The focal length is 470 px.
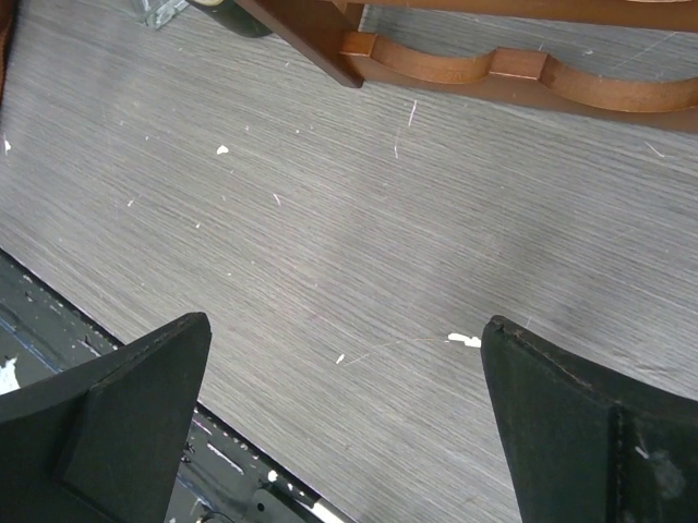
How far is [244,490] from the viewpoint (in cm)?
35.8

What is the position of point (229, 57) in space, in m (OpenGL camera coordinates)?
(-0.093, 0.159, -0.366)

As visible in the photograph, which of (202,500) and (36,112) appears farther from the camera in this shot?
(36,112)

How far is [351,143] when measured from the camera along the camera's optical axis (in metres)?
0.323

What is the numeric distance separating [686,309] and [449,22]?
215 millimetres

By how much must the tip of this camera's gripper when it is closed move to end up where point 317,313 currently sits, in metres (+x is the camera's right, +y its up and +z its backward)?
(-0.020, -0.017, -0.185)

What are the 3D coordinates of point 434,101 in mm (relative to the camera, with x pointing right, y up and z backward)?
(54, 101, -300)

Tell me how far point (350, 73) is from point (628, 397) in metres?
0.270

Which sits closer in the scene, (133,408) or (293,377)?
(133,408)

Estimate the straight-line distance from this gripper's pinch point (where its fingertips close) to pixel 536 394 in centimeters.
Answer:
6.3

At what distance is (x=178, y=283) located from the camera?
0.387 metres

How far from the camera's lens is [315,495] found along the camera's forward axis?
33.6 cm

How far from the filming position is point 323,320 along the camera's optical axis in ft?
1.089

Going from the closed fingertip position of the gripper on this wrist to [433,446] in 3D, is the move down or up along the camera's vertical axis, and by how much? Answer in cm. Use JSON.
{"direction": "down", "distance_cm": 9.8}

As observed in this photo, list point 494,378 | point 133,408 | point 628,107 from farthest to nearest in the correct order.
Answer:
1. point 628,107
2. point 494,378
3. point 133,408

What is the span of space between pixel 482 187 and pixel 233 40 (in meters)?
0.225

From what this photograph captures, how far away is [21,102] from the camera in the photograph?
1.554ft

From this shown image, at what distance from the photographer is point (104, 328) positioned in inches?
16.90

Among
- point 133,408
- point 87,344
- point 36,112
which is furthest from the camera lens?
point 36,112

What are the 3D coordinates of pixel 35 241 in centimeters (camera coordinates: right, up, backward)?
(-31.0, 2.0, -46.4)

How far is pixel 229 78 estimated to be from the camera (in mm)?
366

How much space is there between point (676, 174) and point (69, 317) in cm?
48.9

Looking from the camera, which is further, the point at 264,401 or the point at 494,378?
the point at 264,401

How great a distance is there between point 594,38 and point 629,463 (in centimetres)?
26.4

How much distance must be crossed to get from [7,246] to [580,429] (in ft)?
1.850

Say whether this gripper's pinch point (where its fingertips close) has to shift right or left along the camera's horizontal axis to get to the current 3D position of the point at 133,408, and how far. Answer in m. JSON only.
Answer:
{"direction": "left", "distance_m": 0.043}

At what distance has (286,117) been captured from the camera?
345 millimetres
